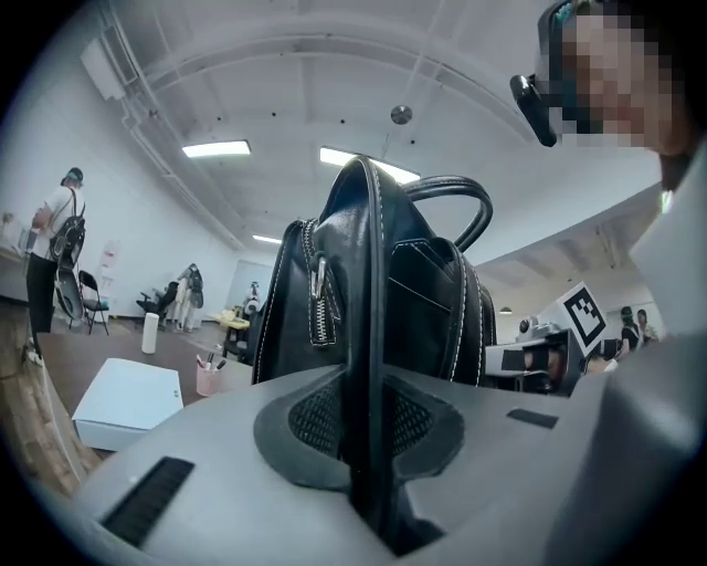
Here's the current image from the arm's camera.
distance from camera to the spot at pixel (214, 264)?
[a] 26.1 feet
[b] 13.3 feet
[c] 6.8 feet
b
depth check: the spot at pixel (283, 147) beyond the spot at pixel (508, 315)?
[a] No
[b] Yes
a
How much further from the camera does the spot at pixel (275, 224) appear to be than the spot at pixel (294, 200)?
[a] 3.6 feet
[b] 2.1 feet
a
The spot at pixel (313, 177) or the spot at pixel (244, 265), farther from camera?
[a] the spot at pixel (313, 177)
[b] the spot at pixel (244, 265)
b
